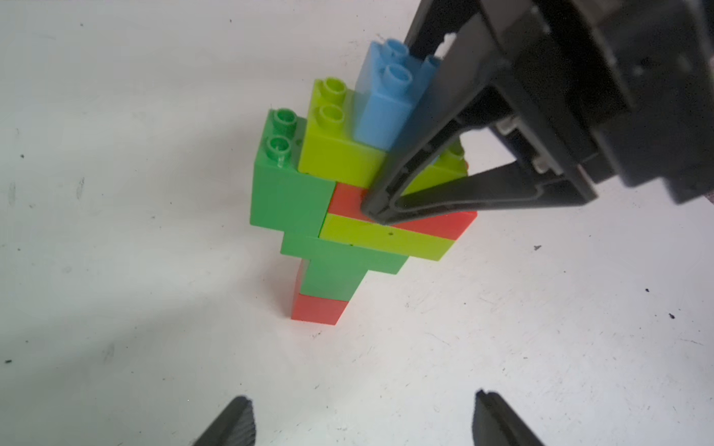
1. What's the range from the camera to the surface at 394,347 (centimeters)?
25.7
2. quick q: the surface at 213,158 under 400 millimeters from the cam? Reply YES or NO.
YES
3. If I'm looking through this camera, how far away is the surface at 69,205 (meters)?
0.248
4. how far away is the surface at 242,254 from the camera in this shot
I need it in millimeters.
263
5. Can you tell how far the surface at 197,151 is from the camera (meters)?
0.300
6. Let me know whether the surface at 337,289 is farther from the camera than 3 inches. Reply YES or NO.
YES
